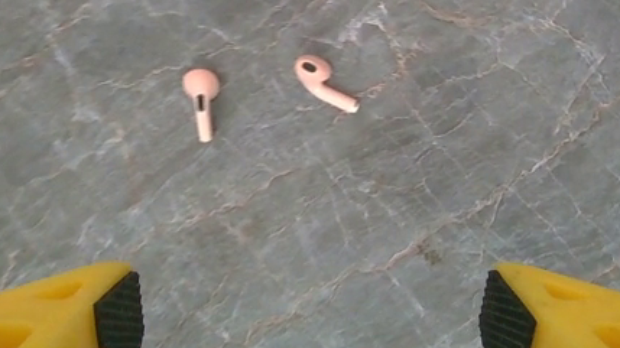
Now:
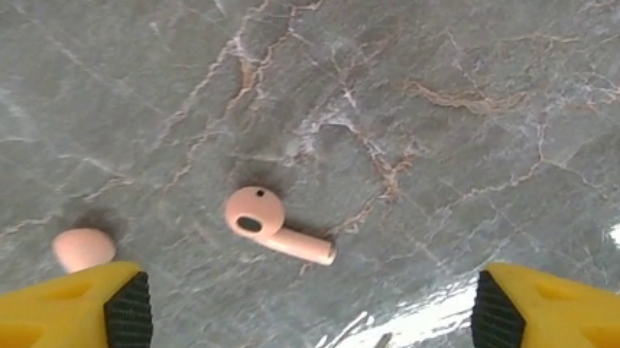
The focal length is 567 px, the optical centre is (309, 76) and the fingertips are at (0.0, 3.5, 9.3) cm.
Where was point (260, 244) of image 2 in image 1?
[312, 98]
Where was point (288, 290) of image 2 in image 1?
[323, 134]
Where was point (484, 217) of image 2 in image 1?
[458, 96]
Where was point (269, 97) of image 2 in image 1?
[334, 2]
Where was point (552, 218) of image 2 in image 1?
[502, 103]
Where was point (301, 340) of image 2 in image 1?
[326, 171]
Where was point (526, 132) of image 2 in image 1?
[490, 42]
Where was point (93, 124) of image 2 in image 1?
[223, 8]
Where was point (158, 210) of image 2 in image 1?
[251, 68]
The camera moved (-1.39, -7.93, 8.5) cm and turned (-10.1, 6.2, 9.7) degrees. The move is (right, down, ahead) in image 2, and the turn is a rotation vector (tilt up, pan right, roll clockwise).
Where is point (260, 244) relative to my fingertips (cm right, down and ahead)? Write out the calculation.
Same point in image 1: (312, 98)
Lens distortion: small
Without the rotation = (312, 98) rotated by (10.1, -6.2, -9.7) degrees = (246, 2)
Shift in y = 2 - 244 = -242 px
Pixels from centre = 2 - 76 = -74 px
Depth = (focal length × move down - pixels from centre × move ahead) / shift = (567 × (-7.93) - (-74) × 8.5) / (-242) = (-4496.31 - (-629)) / (-242) = -3867.31 / (-242) = 16.0 cm
Right of the camera = (x - centre x) × depth / focal length = (260 - 309) × 16.0 / 567 = -1.4 cm
Down from the camera = (y - centre y) × depth / focal length = (244 - 76) × 16.0 / 567 = 4.7 cm
Offset = (right, down, depth) - fingertips = (-1.4, 4.7, 16.0) - (0.0, 3.5, 9.3) = (-1.4, 1.2, 6.7) cm
Between the fingers? no
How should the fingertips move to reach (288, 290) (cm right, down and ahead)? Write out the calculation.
Same point in image 1: (323, 134)
Lens distortion: small
Without the rotation = (323, 134) rotated by (10.1, -6.2, -9.7) degrees = (263, 36)
Shift in y = 36 - 290 = -254 px
Pixels from centre = 36 - 76 = -40 px
Depth = (focal length × move down - pixels from centre × move ahead) / shift = (567 × (-7.93) - (-40) × 8.5) / (-254) = (-4496.31 - (-340)) / (-254) = -4156.31 / (-254) = 16.4 cm
Right of the camera = (x - centre x) × depth / focal length = (288 - 309) × 16.4 / 567 = -0.6 cm
Down from the camera = (y - centre y) × depth / focal length = (290 - 76) × 16.4 / 567 = 6.2 cm
Offset = (right, down, depth) - fingertips = (-0.6, 6.2, 16.4) - (0.0, 3.5, 9.3) = (-0.6, 2.7, 7.1) cm
Between the fingers? no
